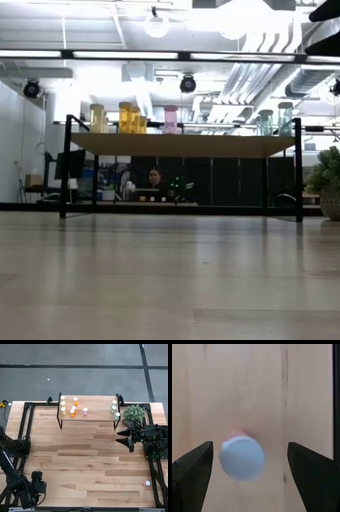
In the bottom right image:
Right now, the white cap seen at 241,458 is 1.4cm from the gripper tips.
